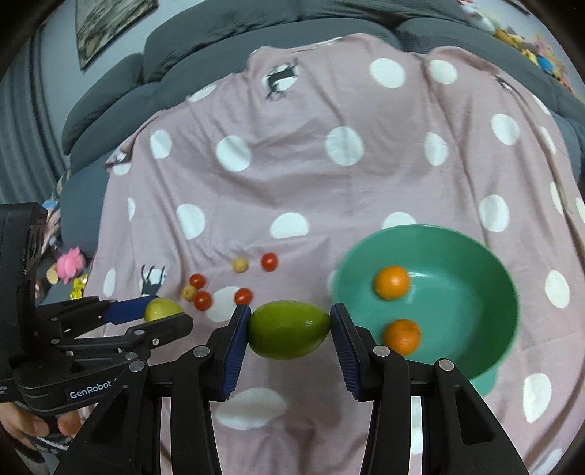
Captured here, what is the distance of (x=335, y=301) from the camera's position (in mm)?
195

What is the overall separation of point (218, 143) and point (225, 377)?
0.40m

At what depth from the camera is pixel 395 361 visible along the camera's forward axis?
0.220 ft

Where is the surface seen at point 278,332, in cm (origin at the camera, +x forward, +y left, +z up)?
(10.1, 0.6, -3.9)

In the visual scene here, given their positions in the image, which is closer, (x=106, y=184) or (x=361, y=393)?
(x=361, y=393)

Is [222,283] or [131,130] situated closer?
[222,283]

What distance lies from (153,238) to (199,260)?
11.0 centimetres

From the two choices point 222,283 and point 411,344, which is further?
point 222,283

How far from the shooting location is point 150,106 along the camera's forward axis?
0.49 meters

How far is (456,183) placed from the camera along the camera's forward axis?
1.100ft

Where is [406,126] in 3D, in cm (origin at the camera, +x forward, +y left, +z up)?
(32.9, -21.2, 22.8)

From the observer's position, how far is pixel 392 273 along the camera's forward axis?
0.25 meters

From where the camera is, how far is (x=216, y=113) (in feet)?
1.17

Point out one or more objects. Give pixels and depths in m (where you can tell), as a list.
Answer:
- green fruit (289,329): 0.101 m
- green bowl (486,263)
- grey sofa (165,55)

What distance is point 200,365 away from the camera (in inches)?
2.65

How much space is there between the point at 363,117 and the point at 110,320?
44.0 centimetres

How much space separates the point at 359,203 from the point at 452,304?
243 millimetres

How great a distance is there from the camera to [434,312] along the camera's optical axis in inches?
9.22
